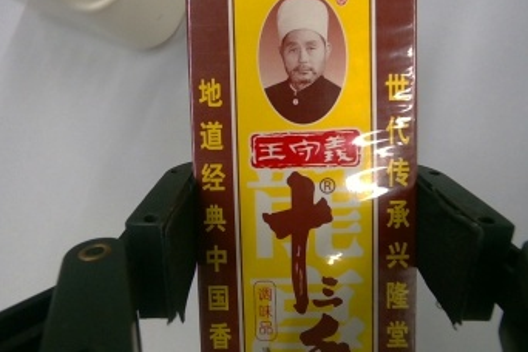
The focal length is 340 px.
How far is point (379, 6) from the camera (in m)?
0.076
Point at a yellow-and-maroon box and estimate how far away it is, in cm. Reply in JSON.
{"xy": [303, 45], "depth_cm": 7.7}
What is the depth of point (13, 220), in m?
0.202
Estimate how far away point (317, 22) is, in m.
0.076
